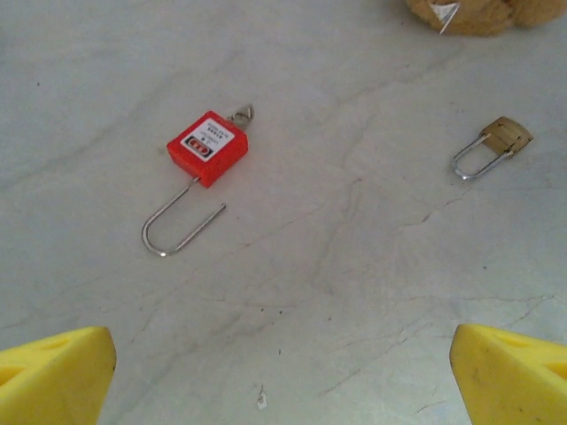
[request] Looking from the camera, on which side of the teddy bear at (x=485, y=18) would you find the red padlock at (x=213, y=143), left or right?
A: left
B: right
[reply] A
[request] If the frame were rotated by one half-turn, where would the red padlock at (x=213, y=143) sit relative to the teddy bear at (x=485, y=18), right or left?
A: left
B: right
[reply] B
